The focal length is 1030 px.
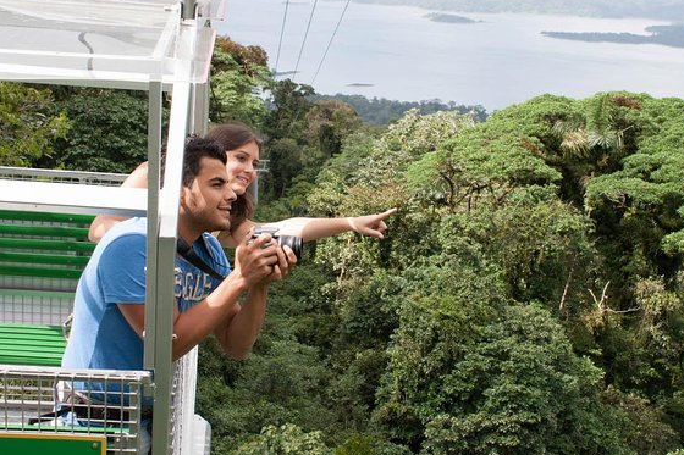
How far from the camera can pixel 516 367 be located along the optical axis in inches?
495

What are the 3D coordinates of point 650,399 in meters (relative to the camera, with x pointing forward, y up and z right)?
(16.56, -2.80, 5.00)

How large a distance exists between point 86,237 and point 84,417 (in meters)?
1.21

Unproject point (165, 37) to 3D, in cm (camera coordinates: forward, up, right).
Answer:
(216, 40, -37)

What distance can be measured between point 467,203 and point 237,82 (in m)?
7.60

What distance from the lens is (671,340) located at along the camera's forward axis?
16698 mm

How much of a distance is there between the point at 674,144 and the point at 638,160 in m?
1.12

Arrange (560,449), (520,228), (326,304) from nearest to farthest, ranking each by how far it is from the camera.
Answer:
(560,449), (520,228), (326,304)

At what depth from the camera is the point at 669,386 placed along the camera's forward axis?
16.8 metres

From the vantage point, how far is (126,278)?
2055mm

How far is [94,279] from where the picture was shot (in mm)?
2112

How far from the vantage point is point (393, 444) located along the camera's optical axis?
44.3ft

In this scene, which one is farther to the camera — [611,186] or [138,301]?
[611,186]

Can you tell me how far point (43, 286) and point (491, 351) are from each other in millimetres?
10285

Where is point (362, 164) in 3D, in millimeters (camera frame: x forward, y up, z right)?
(21955, 1356, 431)

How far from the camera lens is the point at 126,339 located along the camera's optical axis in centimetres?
216

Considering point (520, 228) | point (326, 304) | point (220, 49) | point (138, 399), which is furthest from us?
point (220, 49)

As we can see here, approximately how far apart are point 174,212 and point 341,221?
739 mm

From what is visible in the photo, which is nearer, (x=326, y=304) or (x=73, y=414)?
(x=73, y=414)

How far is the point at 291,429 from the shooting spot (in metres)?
11.8

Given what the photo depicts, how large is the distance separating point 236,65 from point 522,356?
43.6 ft

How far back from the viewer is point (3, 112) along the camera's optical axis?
8.85 metres
